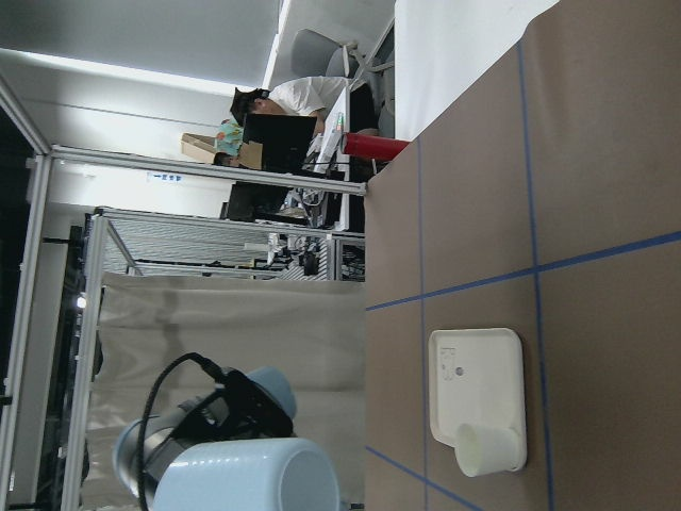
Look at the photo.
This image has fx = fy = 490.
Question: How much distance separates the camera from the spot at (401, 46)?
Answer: The depth is 164.9cm.

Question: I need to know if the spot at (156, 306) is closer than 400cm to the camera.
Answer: Yes.

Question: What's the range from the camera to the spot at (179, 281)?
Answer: Roughly 195.5cm from the viewpoint.

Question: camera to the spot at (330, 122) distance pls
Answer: Estimated at 253.9cm.

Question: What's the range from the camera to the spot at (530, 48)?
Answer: It's roughly 81.0cm from the lens.

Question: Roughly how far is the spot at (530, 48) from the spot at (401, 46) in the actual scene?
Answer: Just about 91.9cm.

